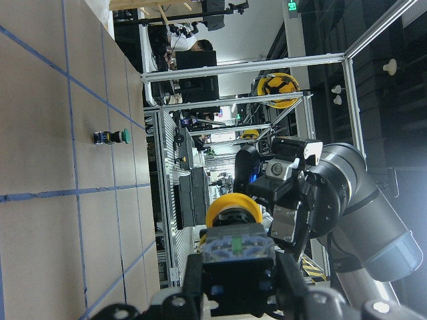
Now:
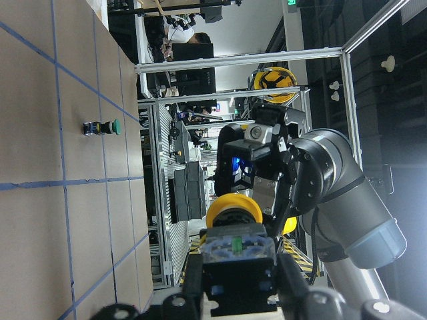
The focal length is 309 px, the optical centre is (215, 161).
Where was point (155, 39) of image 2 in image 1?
[158, 47]
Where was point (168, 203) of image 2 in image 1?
[174, 209]
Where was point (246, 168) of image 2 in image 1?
moved
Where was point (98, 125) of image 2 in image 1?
[108, 134]
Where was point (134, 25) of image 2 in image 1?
[138, 34]
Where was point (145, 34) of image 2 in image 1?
[149, 43]
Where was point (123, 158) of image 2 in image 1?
[130, 166]
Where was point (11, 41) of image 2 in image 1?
[27, 57]
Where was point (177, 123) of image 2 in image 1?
[181, 130]
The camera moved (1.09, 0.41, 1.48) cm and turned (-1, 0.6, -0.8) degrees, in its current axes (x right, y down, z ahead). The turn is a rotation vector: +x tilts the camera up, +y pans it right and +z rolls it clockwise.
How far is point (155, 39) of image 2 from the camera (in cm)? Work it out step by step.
Match in image 1: (158, 47)
Lens distortion: small
With the camera's turn undone = (158, 47) rotated by (1, -0.6, 0.8) degrees = (156, 40)
Shift in x = 156 - 155 = 1 px, too small to triangulate
Estimated depth ≈ 222.0 cm
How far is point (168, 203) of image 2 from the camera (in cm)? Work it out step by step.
Match in image 1: (174, 209)
Lens distortion: small
With the camera's turn undone = (174, 209) rotated by (1, -0.6, 0.8) degrees = (170, 203)
Shift in x = 170 - 168 = 2 px, too small to triangulate
Estimated depth ≈ 196.9 cm
